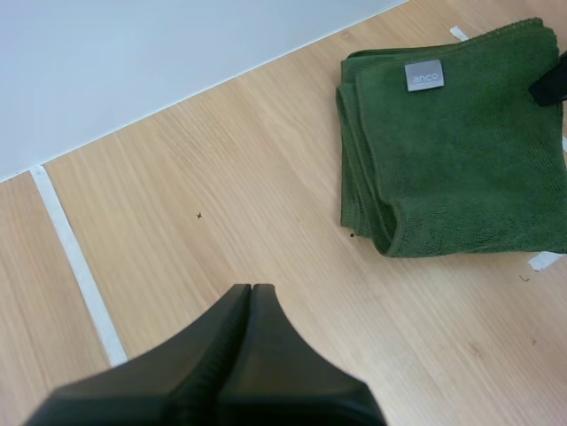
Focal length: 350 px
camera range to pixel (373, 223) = 29 centimeters
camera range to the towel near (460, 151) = 30 centimeters
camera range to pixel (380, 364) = 26 centimeters
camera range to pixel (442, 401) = 26 centimeters
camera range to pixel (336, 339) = 27 centimeters
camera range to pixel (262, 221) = 30 centimeters
